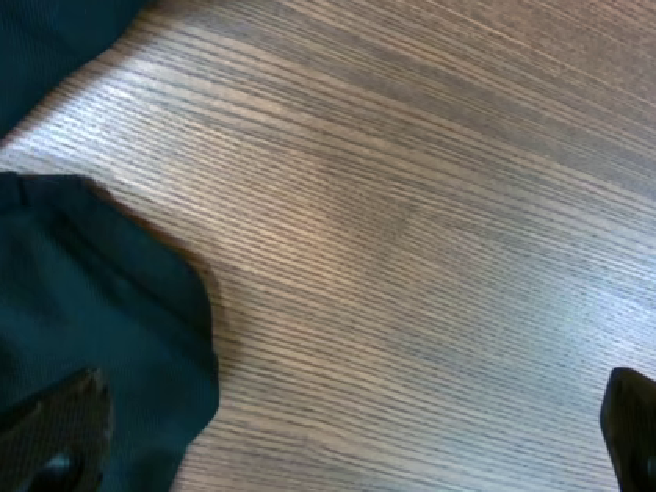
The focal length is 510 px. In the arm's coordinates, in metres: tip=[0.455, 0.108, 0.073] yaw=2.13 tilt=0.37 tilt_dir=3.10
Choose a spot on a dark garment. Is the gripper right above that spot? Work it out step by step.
Dark garment: at (21, 289)
Going straight down, the gripper lands at: (307, 274)
Gap right in the image ≈ -0.080 m
Gap up in the image ≈ 0.005 m (measured in the arm's xy plane; from this camera angle, the point appears below the landing spot)
Image right, in the arm's axes = (cos(yaw), sin(yaw)) = (cos(2.13), sin(2.13)) = (-0.531, 0.848)
Image up, in the arm's axes = (-sin(yaw), cos(yaw)) = (-0.848, -0.531)
Move = gap right * image right + gap up * image up = -0.080 * (-0.531, 0.848) + 0.005 * (-0.848, -0.531) = (0.038, -0.070) m
New position = tip + move = (0.455, 0.108) + (0.038, -0.070) = (0.493, 0.038) m
Length of the move = sqrt(0.038^2 + (-0.070)^2) = 0.080 m
Lined up (within 0.02 m)? 0.080 >= 0.02, so no
